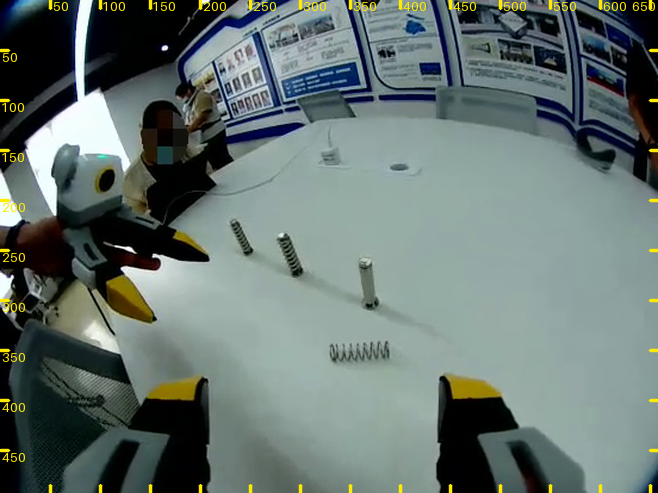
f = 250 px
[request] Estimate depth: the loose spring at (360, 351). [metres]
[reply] 0.206 m.
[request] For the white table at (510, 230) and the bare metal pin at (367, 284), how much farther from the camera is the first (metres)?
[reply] 0.062 m.
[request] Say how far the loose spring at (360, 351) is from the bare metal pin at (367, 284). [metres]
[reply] 0.062 m.
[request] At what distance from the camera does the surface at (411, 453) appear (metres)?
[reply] 0.126 m.
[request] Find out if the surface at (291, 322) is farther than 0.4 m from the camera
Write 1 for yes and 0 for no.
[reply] 0
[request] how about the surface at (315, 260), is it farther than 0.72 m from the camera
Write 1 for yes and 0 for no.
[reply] 0
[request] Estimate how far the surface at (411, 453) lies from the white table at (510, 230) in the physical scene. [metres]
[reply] 0.305 m.
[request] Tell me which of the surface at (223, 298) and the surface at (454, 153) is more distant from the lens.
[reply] The surface at (454, 153).
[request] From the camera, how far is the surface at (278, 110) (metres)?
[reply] 2.770 m.
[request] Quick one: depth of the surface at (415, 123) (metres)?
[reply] 0.840 m.
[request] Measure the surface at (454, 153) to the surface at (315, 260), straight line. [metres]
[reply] 0.466 m.
